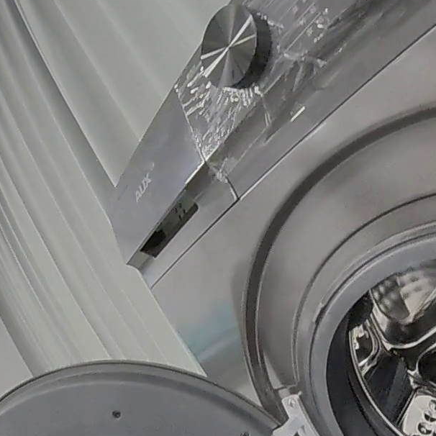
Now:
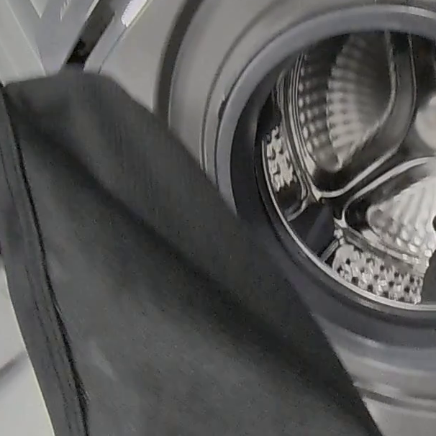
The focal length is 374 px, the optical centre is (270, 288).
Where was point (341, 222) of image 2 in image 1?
[414, 373]
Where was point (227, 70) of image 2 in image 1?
[323, 277]
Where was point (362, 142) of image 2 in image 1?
[435, 296]
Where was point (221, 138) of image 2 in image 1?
[316, 348]
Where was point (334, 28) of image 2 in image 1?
out of view
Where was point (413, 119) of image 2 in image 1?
out of view
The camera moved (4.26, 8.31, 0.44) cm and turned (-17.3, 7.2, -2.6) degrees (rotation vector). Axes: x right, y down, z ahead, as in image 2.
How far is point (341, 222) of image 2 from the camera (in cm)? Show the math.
In image 1: (414, 373)
Lens distortion: too large to triangulate
Estimated depth ~ 66.6 cm
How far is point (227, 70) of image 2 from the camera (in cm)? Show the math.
In image 1: (323, 277)
Lens distortion: too large to triangulate
Estimated depth ~ 28.0 cm
